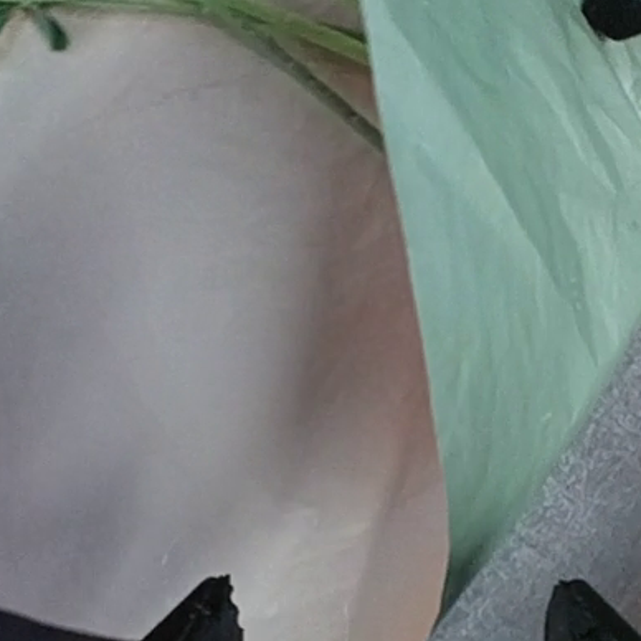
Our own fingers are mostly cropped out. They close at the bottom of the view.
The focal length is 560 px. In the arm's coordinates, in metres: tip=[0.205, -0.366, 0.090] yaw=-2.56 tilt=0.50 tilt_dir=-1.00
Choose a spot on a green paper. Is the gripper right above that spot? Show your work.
Green paper: pixel (592, 113)
Where the gripper would land: (390, 508)
Error right in the picture ≈ 0.052 m
Error up in the picture ≈ 0.112 m
Picture right, in the arm's axes = (cos(yaw), sin(yaw)) = (cos(-2.56), sin(-2.56)) = (-0.836, -0.549)
Picture up, in the arm's axes = (-sin(yaw), cos(yaw)) = (0.549, -0.836)
Move = error right * picture right + error up * picture up = 0.052 * (-0.836, -0.549) + 0.112 * (0.549, -0.836) = (0.018, -0.122) m
Goal = tip + move = (0.205, -0.366) + (0.018, -0.122) = (0.223, -0.488) m
Distance to move = sqrt(0.018^2 + (-0.122)^2) = 0.123 m
Lined up (within 0.02 m)? 0.123 >= 0.02, so no
